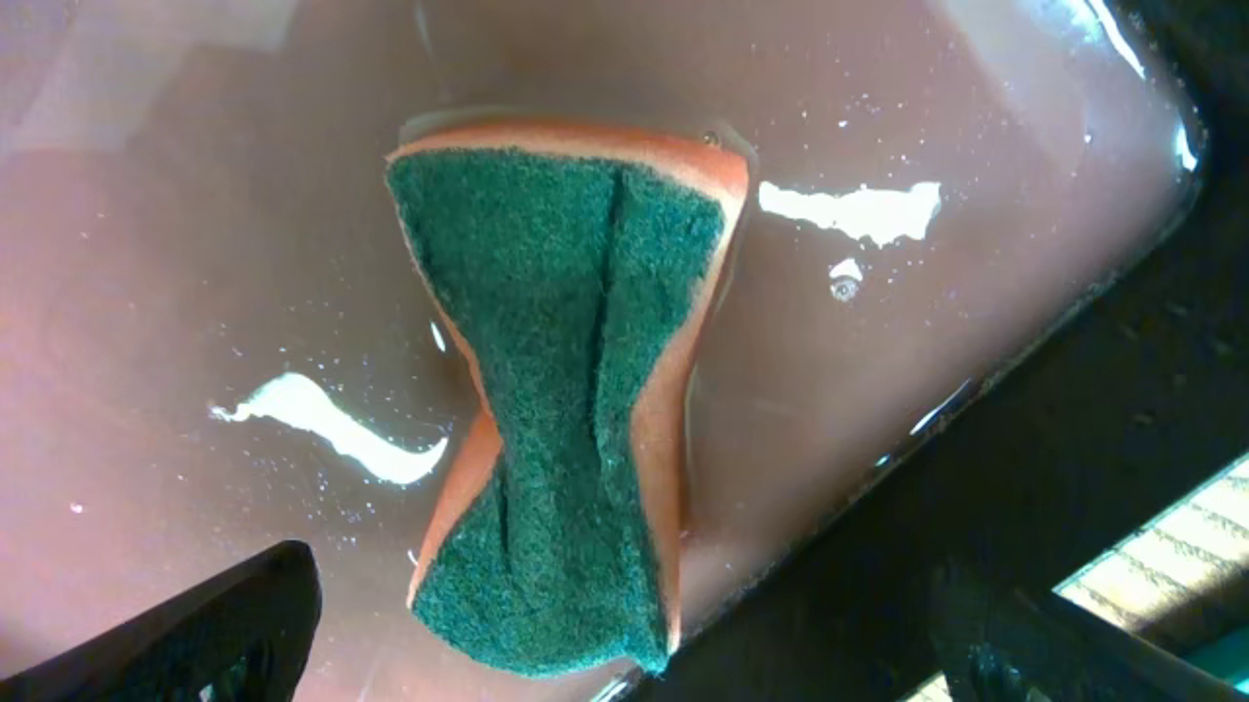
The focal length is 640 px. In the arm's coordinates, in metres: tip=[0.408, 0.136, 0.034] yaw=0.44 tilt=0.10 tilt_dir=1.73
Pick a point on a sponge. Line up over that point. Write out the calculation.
Sponge: at (566, 398)
Spot straight below the gripper: (620, 530)
Gap right in the picture: about -0.009 m
Gap up in the picture: about 0.024 m
Picture right, in the arm's axes = (cos(yaw), sin(yaw)) = (cos(0.44), sin(0.44)) = (0.905, 0.426)
Picture up, in the arm's axes = (-sin(yaw), cos(yaw)) = (-0.426, 0.905)
Move = gap right * picture right + gap up * picture up = -0.009 * (0.905, 0.426) + 0.024 * (-0.426, 0.905) = (-0.018, 0.018) m
Goal = tip + move = (0.408, 0.136) + (-0.018, 0.018) = (0.390, 0.154) m
Length of the move = sqrt((-0.018)^2 + 0.018^2) = 0.025 m
Lined up before moving (within 0.02 m)? 0.025 >= 0.02, so no
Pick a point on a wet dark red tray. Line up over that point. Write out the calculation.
Wet dark red tray: at (176, 233)
Spot straight below the gripper: (620, 530)
Gap right in the picture: about -0.078 m
Gap up in the picture: about 0.046 m
Picture right, in the arm's axes = (cos(yaw), sin(yaw)) = (cos(0.44), sin(0.44)) = (0.905, 0.426)
Picture up, in the arm's axes = (-sin(yaw), cos(yaw)) = (-0.426, 0.905)
Move = gap right * picture right + gap up * picture up = -0.078 * (0.905, 0.426) + 0.046 * (-0.426, 0.905) = (-0.090, 0.008) m
Goal = tip + move = (0.408, 0.136) + (-0.090, 0.008) = (0.318, 0.144) m
Length of the move = sqrt((-0.090)^2 + 0.008^2) = 0.090 m
Lined up before moving (within 0.02 m)? 0.090 >= 0.02, so no
